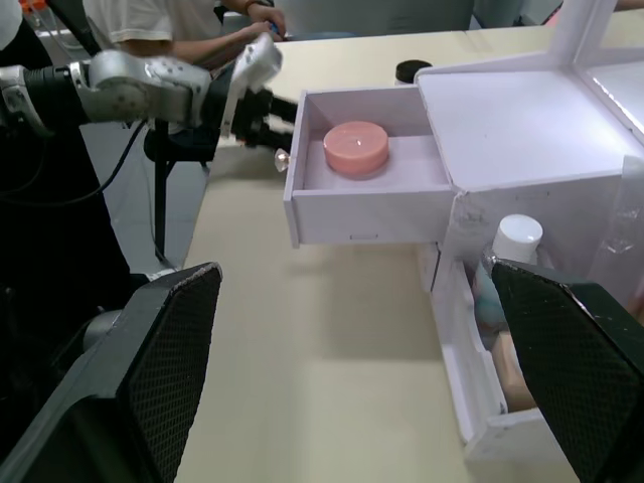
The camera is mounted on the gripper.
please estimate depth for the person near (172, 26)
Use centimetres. 91.5 centimetres from the camera.
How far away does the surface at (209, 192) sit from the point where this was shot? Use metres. I'd estimate 0.436 metres.
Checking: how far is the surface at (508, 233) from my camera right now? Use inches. Roughly 8.6 inches from the viewpoint.
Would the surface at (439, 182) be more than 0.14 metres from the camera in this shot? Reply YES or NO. YES
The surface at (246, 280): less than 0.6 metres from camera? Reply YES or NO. YES
